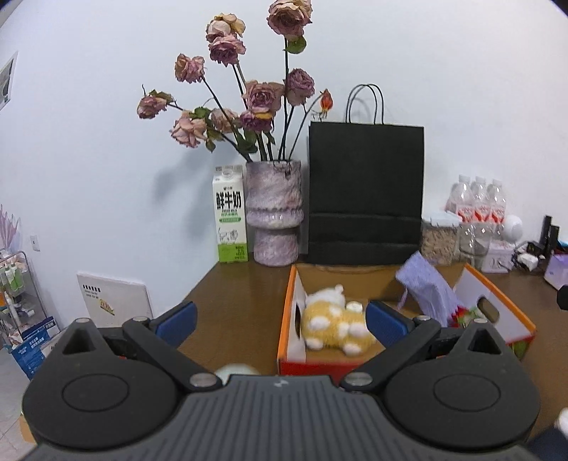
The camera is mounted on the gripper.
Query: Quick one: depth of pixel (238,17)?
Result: Roughly 54.0 cm.
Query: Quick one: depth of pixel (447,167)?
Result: Roughly 58.9 cm.
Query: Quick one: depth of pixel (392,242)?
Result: Roughly 56.0 cm.
